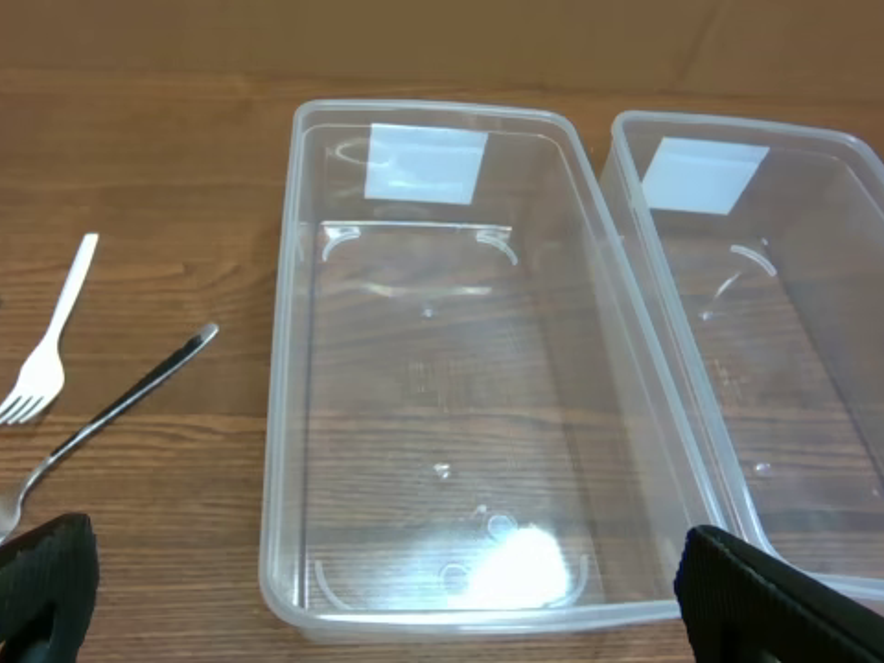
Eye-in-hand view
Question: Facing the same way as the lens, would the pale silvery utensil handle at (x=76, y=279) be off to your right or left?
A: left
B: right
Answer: A: left

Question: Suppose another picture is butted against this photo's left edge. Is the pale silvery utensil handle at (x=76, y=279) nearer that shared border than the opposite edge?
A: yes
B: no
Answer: A: yes

